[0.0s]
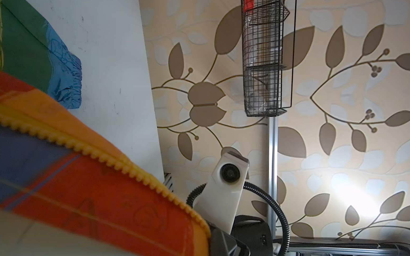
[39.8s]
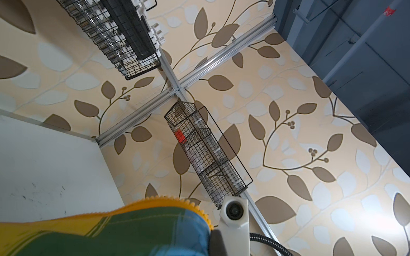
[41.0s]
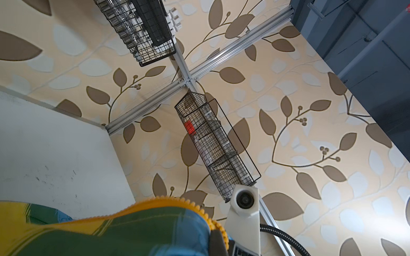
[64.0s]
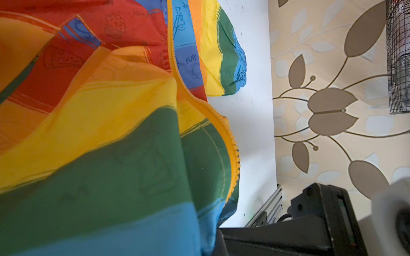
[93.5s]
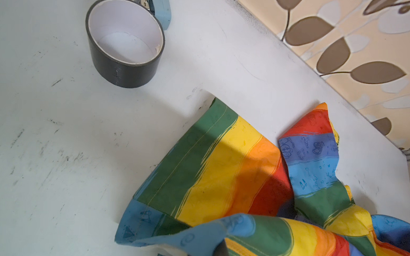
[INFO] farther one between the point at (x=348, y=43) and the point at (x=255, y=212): the point at (x=348, y=43)
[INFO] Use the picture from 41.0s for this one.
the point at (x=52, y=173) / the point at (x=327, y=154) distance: 0.857m
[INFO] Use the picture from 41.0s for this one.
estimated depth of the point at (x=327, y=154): 0.649m
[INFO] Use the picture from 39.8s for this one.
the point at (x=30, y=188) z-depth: 0.399m
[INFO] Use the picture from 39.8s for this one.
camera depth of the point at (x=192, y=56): 0.741m
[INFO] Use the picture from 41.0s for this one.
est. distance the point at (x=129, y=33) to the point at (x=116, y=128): 0.556m
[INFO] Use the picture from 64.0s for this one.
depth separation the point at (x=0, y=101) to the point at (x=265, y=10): 0.501m
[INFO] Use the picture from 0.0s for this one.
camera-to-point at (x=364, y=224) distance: 0.638m
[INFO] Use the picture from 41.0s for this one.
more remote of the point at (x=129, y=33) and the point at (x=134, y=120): the point at (x=134, y=120)
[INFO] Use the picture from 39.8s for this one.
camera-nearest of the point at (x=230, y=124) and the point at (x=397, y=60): the point at (x=230, y=124)
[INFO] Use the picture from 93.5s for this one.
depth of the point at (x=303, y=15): 0.423m
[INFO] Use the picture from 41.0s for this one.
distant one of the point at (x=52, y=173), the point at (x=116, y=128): the point at (x=116, y=128)
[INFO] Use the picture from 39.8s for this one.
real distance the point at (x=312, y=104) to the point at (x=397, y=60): 2.356m
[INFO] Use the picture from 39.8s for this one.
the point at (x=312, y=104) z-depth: 0.722m
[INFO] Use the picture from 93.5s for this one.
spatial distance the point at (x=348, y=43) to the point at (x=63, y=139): 0.598m
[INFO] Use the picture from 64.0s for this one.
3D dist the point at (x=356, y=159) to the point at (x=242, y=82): 0.470m
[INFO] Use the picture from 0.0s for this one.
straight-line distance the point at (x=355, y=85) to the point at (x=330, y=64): 0.105m
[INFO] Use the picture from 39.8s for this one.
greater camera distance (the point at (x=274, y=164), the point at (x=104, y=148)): the point at (x=104, y=148)
